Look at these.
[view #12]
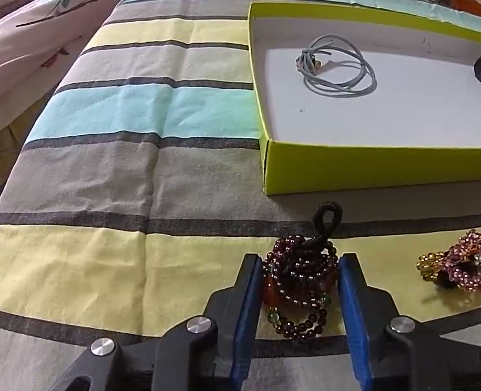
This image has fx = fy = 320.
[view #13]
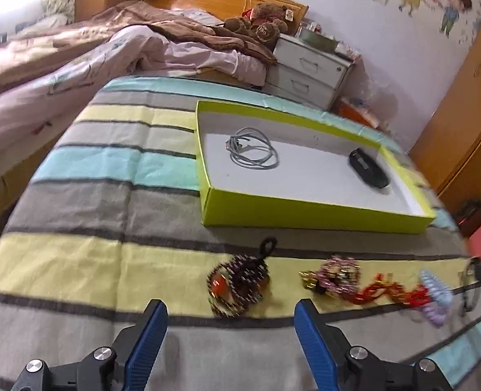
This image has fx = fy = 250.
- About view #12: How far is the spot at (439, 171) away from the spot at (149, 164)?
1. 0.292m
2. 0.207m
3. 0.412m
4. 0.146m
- 4
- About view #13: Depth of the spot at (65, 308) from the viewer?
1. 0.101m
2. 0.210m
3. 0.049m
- 1
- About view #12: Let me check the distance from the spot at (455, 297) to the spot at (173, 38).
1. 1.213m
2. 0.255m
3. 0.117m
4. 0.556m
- 2
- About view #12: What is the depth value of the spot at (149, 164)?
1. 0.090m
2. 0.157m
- 2
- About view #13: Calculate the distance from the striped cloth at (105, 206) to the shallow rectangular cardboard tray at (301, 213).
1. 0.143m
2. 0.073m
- 1
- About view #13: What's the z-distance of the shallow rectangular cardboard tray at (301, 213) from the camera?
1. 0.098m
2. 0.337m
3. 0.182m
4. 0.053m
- 3
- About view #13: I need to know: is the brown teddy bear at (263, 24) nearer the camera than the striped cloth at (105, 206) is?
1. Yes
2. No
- 2
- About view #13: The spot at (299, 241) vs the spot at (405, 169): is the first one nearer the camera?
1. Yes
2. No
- 1
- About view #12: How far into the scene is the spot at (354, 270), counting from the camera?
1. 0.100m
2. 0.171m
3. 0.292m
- 1
